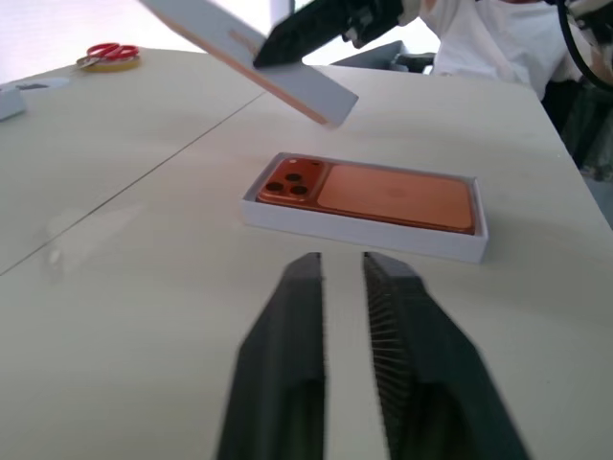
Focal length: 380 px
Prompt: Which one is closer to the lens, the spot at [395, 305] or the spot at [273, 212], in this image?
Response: The spot at [395, 305].

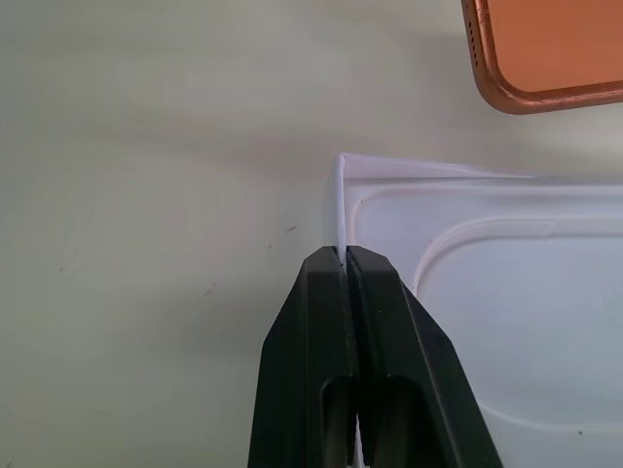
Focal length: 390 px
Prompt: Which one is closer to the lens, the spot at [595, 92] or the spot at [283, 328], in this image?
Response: The spot at [283, 328].

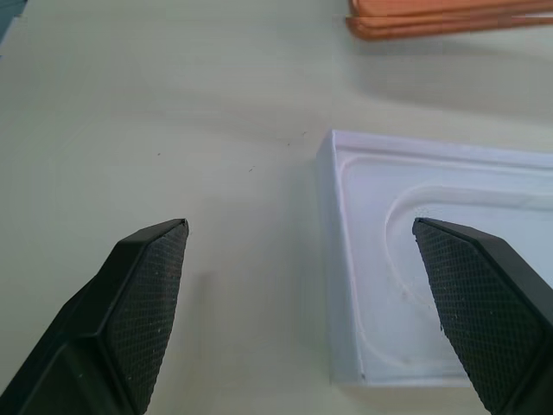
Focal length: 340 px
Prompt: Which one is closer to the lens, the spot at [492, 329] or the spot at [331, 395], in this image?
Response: The spot at [492, 329].

